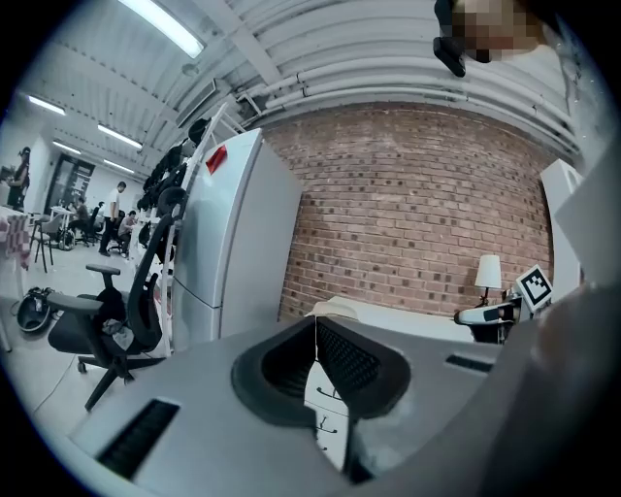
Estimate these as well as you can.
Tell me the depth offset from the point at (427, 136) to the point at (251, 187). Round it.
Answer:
-18 cm.
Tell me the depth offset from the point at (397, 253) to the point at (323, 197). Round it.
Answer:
24 cm.
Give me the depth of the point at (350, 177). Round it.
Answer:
100 cm.
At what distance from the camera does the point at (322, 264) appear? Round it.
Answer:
99 cm.
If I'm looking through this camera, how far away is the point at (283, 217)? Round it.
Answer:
90 cm.
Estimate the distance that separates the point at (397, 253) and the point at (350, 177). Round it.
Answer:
63 cm.
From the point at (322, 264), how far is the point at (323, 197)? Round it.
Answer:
49 cm.
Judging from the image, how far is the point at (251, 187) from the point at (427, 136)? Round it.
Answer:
134 cm.
